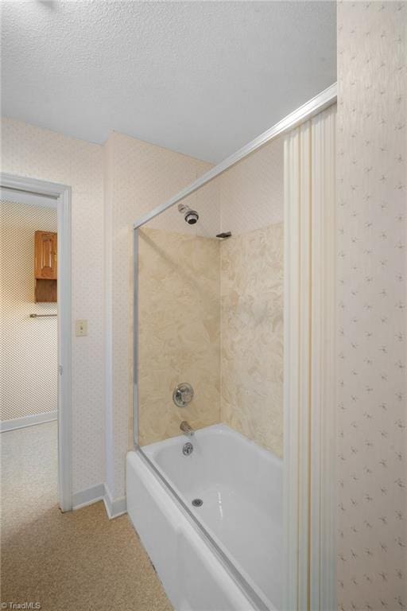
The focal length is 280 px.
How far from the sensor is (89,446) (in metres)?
1.91

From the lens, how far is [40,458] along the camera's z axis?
247cm

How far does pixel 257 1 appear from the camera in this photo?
3.39 feet

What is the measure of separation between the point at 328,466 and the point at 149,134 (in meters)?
2.03

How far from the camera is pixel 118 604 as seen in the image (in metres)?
1.26

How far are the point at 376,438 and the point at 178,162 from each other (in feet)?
6.89

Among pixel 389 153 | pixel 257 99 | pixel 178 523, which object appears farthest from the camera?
pixel 257 99

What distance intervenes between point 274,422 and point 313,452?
111 centimetres

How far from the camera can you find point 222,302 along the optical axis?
2.20 metres

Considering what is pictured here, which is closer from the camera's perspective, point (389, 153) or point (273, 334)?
point (389, 153)

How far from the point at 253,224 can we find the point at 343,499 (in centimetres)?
162

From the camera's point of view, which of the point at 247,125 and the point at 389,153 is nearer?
the point at 389,153

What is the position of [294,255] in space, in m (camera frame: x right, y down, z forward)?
(0.24, -0.13, 0.73)

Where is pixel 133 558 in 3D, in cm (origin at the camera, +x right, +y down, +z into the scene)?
(-37, 134, 148)

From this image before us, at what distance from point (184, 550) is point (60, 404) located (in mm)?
1134

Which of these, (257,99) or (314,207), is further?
(257,99)

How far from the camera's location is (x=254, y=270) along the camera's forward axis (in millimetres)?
1881

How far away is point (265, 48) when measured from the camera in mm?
1216

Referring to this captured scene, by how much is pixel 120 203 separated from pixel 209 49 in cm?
96

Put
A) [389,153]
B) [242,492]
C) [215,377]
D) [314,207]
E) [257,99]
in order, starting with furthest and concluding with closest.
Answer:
[215,377], [242,492], [257,99], [314,207], [389,153]

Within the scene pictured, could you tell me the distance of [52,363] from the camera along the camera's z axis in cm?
327

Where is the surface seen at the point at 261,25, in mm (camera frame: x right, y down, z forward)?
(230, -1115, 1118)

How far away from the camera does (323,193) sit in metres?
0.68
